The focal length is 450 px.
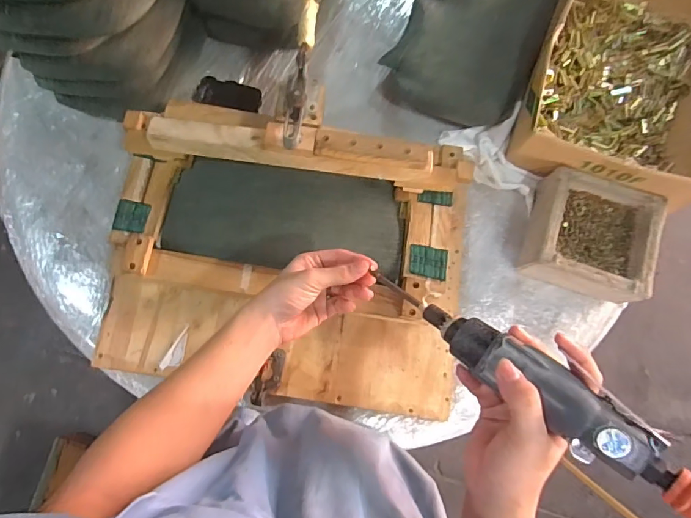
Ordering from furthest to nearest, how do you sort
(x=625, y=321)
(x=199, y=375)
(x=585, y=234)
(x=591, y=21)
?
(x=625, y=321), (x=591, y=21), (x=585, y=234), (x=199, y=375)

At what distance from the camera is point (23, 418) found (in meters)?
1.333

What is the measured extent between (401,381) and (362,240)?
0.224m

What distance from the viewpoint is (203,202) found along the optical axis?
0.645 m

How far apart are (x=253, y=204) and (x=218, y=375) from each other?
11.85 inches

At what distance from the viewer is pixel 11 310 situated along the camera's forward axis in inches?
54.52

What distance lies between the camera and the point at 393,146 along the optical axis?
0.627 m

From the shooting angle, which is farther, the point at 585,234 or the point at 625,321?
the point at 625,321

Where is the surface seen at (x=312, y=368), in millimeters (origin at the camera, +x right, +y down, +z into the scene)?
(-52, 167, 681)

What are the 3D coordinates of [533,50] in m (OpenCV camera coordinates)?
(0.317, -0.356, 0.799)

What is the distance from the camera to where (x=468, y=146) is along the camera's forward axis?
782 mm

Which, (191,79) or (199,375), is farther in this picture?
(191,79)

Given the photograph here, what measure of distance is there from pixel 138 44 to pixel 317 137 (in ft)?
0.929

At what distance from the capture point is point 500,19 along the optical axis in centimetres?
77.3

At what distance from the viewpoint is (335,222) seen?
66.6cm

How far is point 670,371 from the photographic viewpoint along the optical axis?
5.159ft

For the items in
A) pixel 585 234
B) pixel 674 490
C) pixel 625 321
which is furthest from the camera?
pixel 625 321

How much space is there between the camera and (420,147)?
24.78 inches

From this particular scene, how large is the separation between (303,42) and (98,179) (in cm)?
41.3

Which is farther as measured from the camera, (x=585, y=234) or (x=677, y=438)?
(x=677, y=438)

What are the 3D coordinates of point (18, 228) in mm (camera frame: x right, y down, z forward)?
(-535, -49, 691)

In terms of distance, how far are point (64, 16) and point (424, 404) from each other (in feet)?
2.269

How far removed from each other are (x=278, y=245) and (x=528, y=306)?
41.4 centimetres
